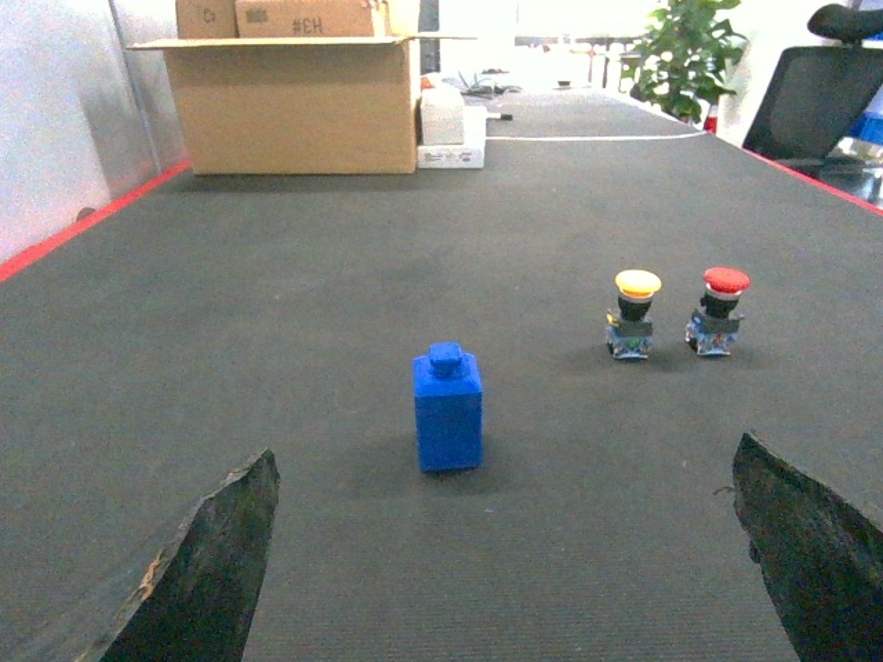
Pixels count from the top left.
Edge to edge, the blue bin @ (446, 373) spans 44 millimeters.
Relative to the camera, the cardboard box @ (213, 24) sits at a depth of 1017 millimeters.
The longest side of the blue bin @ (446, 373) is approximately 93 millimeters.
